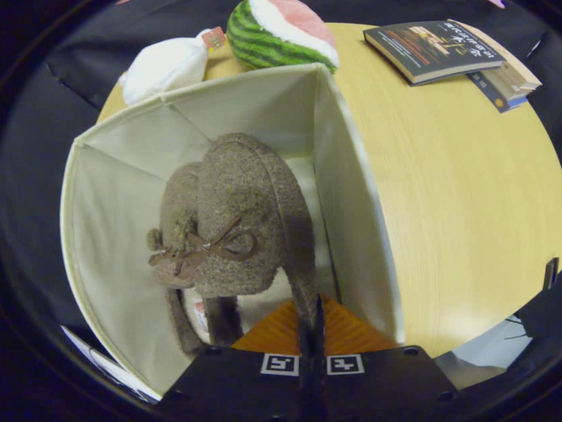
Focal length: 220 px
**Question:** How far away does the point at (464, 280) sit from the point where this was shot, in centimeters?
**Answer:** 20.6 cm

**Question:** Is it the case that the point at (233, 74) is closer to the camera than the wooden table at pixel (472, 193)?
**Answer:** nope

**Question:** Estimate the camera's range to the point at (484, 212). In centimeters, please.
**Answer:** 21.7 cm

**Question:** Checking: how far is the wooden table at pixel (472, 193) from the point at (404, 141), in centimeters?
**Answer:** 14.3 cm

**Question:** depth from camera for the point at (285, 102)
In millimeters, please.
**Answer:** 129 mm

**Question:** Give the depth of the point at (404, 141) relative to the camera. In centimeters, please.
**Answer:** 24.6 cm

